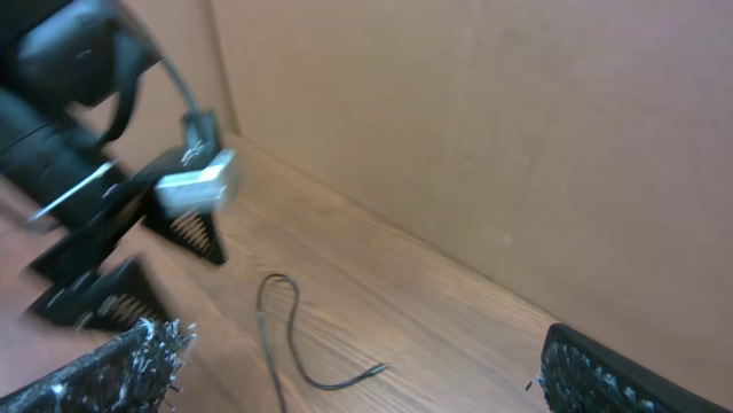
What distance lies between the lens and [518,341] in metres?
0.621

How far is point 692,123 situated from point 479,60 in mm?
254

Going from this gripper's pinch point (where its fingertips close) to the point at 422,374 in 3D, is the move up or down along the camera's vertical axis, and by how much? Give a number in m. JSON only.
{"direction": "down", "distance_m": 0.232}

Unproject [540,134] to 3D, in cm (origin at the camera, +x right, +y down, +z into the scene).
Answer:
(24.5, -9.6, 51.3)

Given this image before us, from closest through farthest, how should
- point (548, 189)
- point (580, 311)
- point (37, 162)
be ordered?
1. point (37, 162)
2. point (548, 189)
3. point (580, 311)

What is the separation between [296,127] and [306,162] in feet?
0.304

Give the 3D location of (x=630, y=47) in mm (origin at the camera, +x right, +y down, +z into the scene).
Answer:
(289, -169, 397)

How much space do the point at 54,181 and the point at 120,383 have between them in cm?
21.1

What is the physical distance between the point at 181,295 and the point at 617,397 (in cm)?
74.8

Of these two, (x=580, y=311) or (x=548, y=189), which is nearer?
(x=548, y=189)

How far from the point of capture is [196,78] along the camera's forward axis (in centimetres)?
100.6

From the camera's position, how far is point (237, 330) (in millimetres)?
638

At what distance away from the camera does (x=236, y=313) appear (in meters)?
0.664

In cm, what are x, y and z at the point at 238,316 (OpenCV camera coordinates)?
(-22.1, 19.8, 66.0)

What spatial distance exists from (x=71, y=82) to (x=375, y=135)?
1.833 feet

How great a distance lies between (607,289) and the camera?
22.01 inches

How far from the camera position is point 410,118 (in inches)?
25.74

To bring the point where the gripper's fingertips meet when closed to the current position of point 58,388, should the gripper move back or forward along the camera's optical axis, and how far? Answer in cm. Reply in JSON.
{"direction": "back", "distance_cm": 3.4}

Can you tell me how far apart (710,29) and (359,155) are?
56.7 centimetres

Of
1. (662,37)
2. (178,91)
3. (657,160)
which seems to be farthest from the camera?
(178,91)

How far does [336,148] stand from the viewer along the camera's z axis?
84.3 centimetres

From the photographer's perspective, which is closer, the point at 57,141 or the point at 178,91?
the point at 57,141

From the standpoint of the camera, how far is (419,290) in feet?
2.300

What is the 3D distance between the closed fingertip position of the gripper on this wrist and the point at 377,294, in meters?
0.615

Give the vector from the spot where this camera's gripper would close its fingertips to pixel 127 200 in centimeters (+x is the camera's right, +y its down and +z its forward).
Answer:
(-15.7, -3.8, 15.2)

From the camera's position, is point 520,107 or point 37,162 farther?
point 520,107

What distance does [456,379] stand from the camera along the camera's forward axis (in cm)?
57.6
